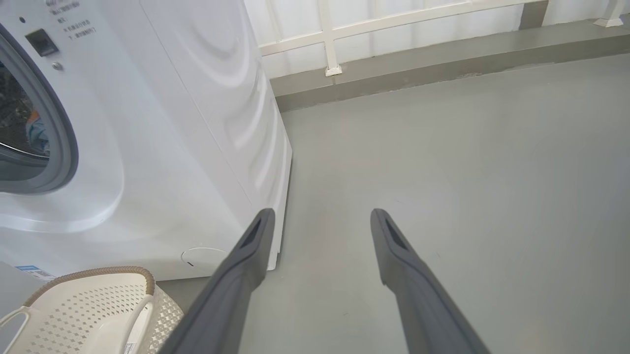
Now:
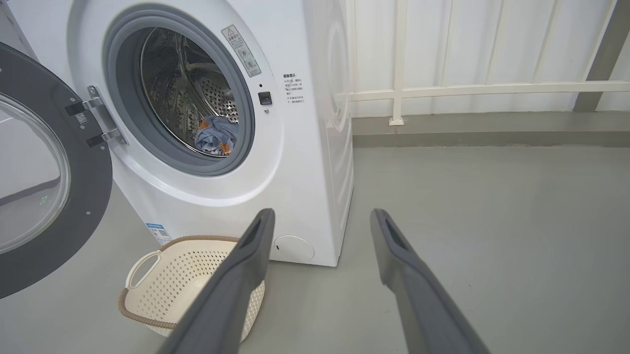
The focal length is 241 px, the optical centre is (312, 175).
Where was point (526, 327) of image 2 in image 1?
[513, 297]
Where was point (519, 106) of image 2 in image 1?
[464, 31]
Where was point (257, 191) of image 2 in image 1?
[119, 200]
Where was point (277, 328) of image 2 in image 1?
out of view
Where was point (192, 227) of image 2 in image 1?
[69, 261]
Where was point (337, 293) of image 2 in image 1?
[280, 304]
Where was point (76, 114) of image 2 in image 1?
out of view
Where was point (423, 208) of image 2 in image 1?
[375, 168]
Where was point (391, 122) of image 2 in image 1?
[327, 72]
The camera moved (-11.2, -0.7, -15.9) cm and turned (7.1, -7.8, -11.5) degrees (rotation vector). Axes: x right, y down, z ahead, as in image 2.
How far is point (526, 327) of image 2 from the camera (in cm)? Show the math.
In image 1: (513, 297)
Lens distortion: too large to triangulate
Depth by eye ≈ 44.2 cm
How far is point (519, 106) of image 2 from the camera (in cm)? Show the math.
In image 1: (464, 31)
Lens distortion: too large to triangulate
Depth by eye ≈ 110.8 cm
